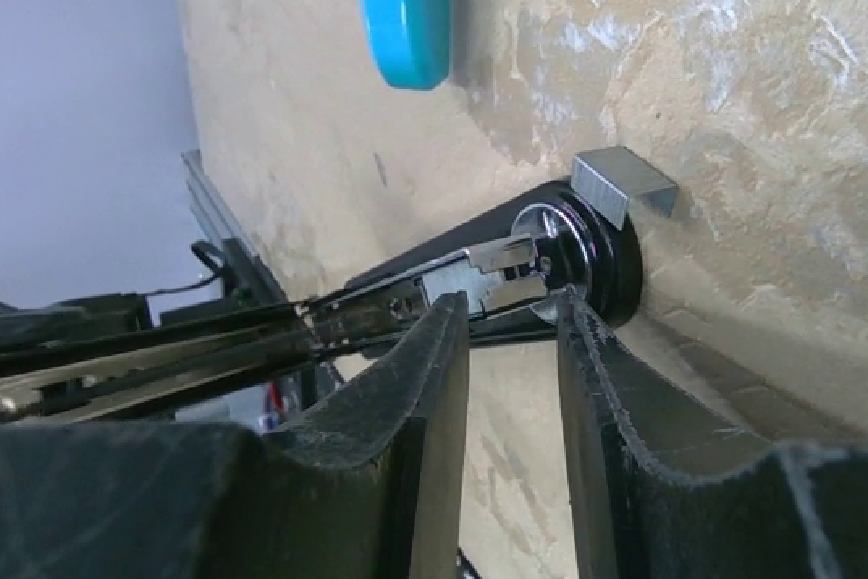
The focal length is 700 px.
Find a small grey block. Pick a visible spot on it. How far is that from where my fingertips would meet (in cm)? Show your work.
Where the fingertips would meet: pixel (513, 347), depth ≈ 14.8 cm
Small grey block: pixel (616, 180), depth ≈ 13.4 cm
Ahead = object depth − fingertip depth = 13.4 − 14.8 = -1.4 cm
Right of the fingertips ≈ 2.0 cm
Down from the fingertips ≈ -3.4 cm
Straight-line distance = √(ahead² + right² + down²) = √((-1.4)² + 2.0² + (-3.4)²) = 4.2 cm
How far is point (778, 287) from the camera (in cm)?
12.1
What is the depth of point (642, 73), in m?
0.14
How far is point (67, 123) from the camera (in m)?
0.62
